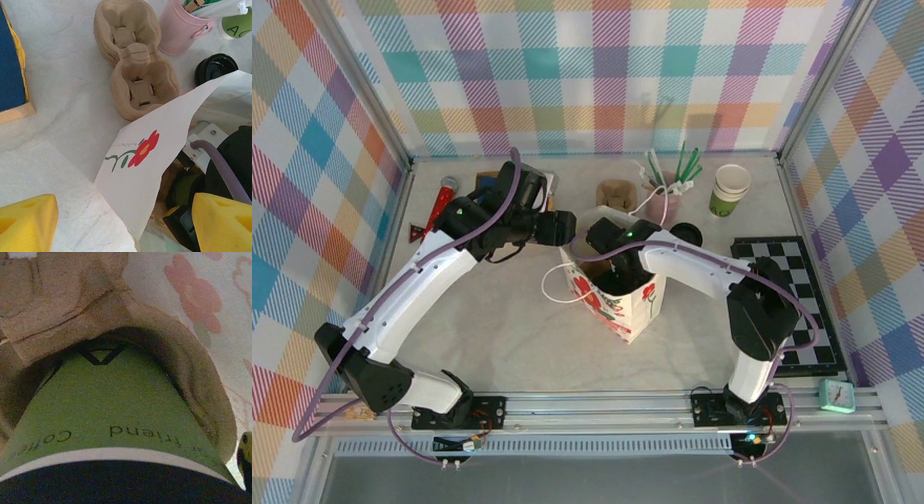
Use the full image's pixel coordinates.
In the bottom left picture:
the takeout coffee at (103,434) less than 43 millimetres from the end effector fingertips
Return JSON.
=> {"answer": true}
